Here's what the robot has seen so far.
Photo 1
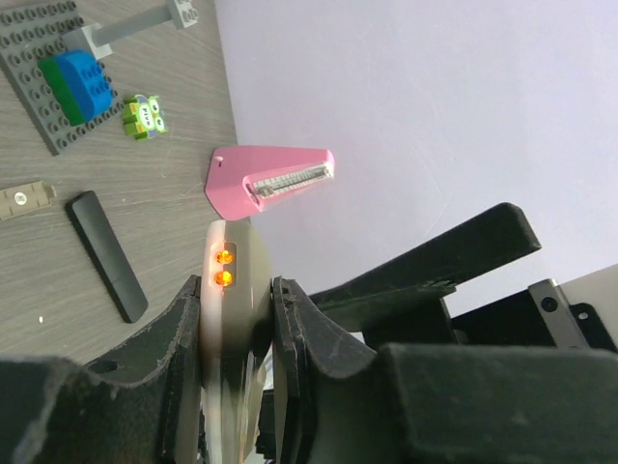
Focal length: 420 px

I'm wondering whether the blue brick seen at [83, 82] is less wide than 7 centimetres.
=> Yep.
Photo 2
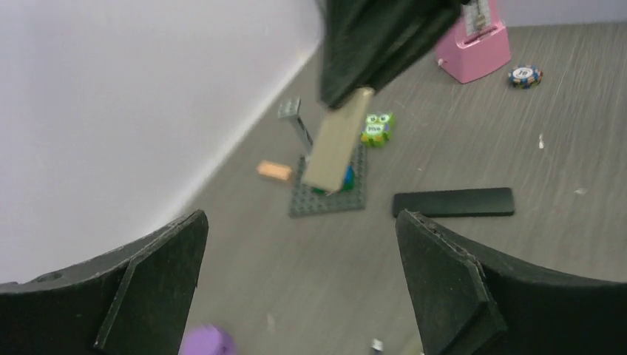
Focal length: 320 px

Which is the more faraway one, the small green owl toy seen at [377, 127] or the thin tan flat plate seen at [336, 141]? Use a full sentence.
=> Between the thin tan flat plate seen at [336, 141] and the small green owl toy seen at [377, 127], the one that lies farther from the camera is the small green owl toy.
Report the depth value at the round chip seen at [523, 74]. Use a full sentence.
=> The distance from the camera to the round chip seen at [523, 74] is 50.3 centimetres.
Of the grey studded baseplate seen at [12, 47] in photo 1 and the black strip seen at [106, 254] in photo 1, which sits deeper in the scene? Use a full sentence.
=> Of the grey studded baseplate seen at [12, 47] in photo 1 and the black strip seen at [106, 254] in photo 1, the more distant from the viewpoint is the black strip.
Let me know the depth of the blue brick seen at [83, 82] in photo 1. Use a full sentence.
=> As far as I can tell, the blue brick seen at [83, 82] in photo 1 is 38.9 centimetres from the camera.
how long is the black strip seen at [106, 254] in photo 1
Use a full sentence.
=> At full length, the black strip seen at [106, 254] in photo 1 measures close to 15.3 centimetres.
